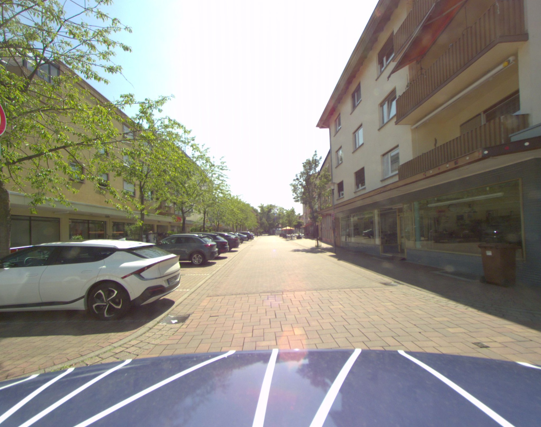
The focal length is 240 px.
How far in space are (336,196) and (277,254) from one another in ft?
26.1

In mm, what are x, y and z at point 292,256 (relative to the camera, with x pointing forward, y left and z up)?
(15645, -1465, -2821)

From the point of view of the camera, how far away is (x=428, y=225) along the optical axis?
36.2 ft

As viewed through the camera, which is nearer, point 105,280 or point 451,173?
point 105,280

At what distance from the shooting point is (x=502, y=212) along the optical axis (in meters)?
11.8

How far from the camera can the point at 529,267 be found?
227 inches

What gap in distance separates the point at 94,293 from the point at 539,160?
10172 millimetres

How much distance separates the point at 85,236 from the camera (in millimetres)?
19104

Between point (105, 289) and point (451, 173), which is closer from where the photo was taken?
point (105, 289)

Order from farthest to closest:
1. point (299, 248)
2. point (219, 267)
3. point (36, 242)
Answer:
point (299, 248)
point (36, 242)
point (219, 267)

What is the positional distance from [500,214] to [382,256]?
19.3ft

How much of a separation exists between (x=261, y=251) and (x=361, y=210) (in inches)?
350

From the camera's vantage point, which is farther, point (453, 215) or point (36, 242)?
point (36, 242)

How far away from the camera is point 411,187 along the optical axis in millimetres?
8557

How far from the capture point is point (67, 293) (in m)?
4.63

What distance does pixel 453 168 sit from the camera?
6.40 meters

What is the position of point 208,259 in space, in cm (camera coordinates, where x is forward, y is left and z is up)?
(1199, 302, -230)

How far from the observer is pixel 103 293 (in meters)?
4.61

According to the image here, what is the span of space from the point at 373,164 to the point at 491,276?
9395 millimetres

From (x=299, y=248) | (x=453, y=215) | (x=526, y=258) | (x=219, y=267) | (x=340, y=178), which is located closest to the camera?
(x=526, y=258)

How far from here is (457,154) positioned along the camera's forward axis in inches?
289

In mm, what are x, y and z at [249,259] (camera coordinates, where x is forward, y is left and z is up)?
(14885, 1247, -2877)

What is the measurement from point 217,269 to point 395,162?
10514 mm
